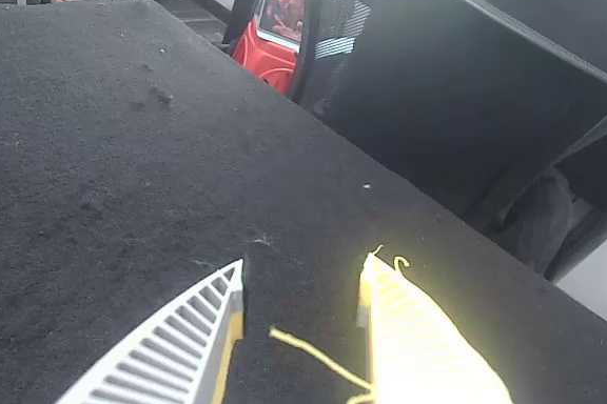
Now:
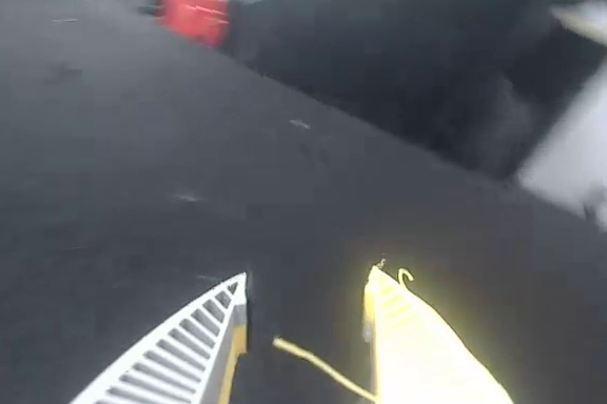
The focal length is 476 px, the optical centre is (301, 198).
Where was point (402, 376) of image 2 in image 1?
on the gripper
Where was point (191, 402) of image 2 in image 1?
on the gripper
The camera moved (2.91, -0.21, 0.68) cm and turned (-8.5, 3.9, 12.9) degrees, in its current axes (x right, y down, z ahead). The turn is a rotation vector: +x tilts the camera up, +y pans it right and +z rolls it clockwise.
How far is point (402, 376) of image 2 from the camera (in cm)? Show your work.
Same point in image 1: it moves with the camera, so can't triangulate
Depth ≈ 8.8 cm
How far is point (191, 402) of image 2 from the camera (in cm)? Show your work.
Same point in image 1: it moves with the camera, so can't triangulate
Depth ≈ 8.4 cm
